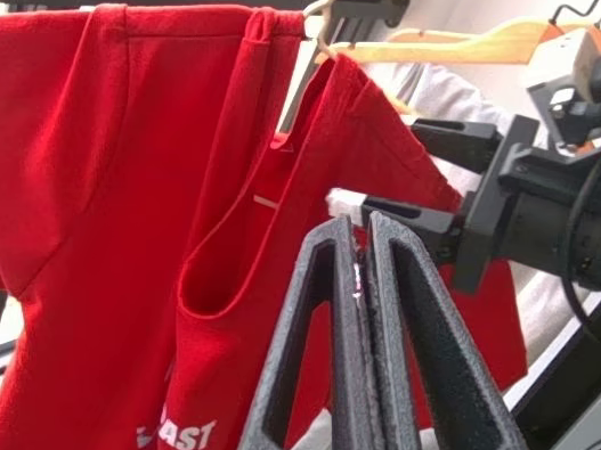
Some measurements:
[request] How much distance separates the camera from point (89, 261)?
[a] 449 millimeters
[b] 826 millimeters
[reply] [a]
[request] How far is point (33, 55) from me, looking through this camera?
[a] 408 millimeters
[b] 128 millimeters
[c] 727 millimeters
[d] 228 millimeters
[reply] [a]
[request] I'm wondering how far point (144, 127) is from point (1, 217).
[a] 98 millimeters
[b] 160 millimeters
[c] 37 millimeters
[d] 60 millimeters
[reply] [a]
[request] Say the depth of point (1, 217).
[a] 246 millimeters
[b] 428 millimeters
[reply] [b]
[request] If I drew a straight line from point (112, 222) to point (89, 261), how long would it be?
[a] 5 millimeters
[b] 9 millimeters
[c] 16 millimeters
[d] 29 millimeters
[reply] [d]
[request] From the camera, how far is point (144, 127)?
[a] 870 millimeters
[b] 431 millimeters
[reply] [b]
